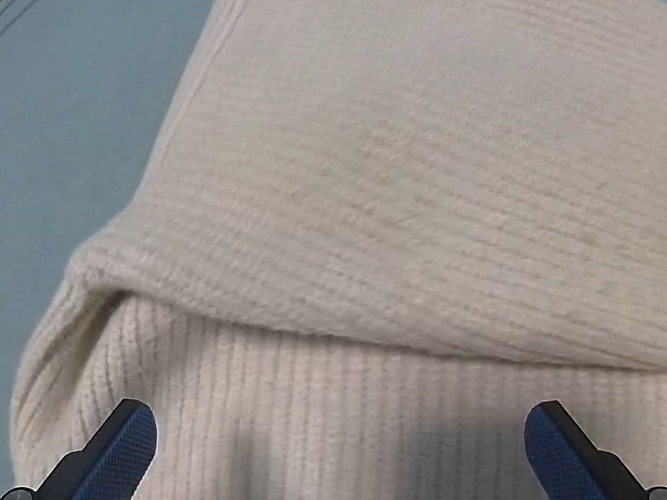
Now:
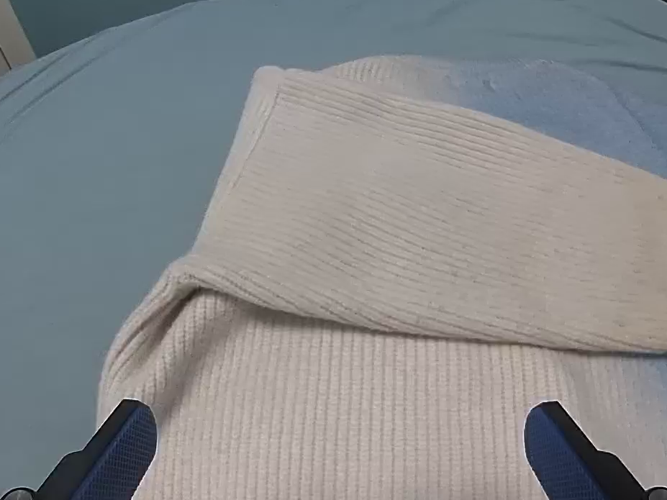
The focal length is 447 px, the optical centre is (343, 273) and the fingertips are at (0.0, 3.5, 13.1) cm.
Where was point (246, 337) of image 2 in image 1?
[218, 361]
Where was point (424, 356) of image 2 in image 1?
[535, 395]
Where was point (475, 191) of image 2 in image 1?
[597, 87]
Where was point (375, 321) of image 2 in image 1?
[446, 343]
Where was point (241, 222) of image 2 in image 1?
[200, 155]
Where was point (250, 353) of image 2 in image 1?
[226, 389]
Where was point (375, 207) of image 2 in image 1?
[436, 112]
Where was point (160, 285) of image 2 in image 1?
[63, 290]
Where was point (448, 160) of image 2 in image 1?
[546, 35]
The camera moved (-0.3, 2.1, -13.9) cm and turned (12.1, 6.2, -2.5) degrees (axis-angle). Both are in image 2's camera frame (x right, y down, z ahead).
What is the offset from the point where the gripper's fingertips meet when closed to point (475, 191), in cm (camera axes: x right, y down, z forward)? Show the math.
In image 1: (597, 87)
Lens distortion: too large to triangulate
Depth ≈ 32.9 cm
Right of the camera ≈ 10.1 cm
Down from the camera ≈ -6.3 cm
From the fingertips = (right, down, depth) - fingertips = (10.1, -6.3, 32.9) - (0.0, 3.5, 13.1) = (10.1, -9.8, 19.8) cm
If I closed now, would that point be between the fingertips? no
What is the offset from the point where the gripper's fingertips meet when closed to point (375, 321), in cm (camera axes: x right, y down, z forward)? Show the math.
In image 1: (446, 343)
Lens distortion: small
Corrected for the turn = (446, 343) rotated by (-12.1, -6.2, 2.5) degrees = (395, 446)
Shift in y = 446 - 321 = 125 px
Pixels from centre = 446 - 273 = 173 px
Depth = (focal length · move down - pixels from centre · move ahead) / shift = (447 · 2.1 - 173 · (-13.9)) / 125 = (938.7 - (-2404.7)) / 125 = 3343.4 / 125 = 26.7 cm
Right of the camera = (x - centre x) · depth / focal length = (375 - 343) · 26.7 / 447 = 1.9 cm
Down from the camera = (y - centre y) · depth / focal length = (321 - 273) · 26.7 / 447 = 2.9 cm
From the fingertips = (right, down, depth) - fingertips = (1.9, 2.9, 26.7) - (0.0, 3.5, 13.1) = (1.9, -0.6, 13.6) cm
If I closed now, would that point be between the fingertips? no
